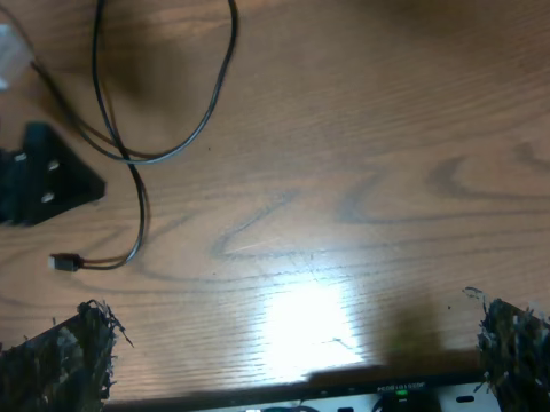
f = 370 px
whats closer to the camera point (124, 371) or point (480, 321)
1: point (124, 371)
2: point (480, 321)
2
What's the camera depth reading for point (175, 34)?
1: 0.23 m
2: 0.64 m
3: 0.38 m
3
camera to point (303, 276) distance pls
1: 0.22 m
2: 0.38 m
2
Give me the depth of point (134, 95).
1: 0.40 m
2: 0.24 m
1
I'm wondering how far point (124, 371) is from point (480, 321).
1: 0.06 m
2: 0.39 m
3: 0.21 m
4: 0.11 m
2
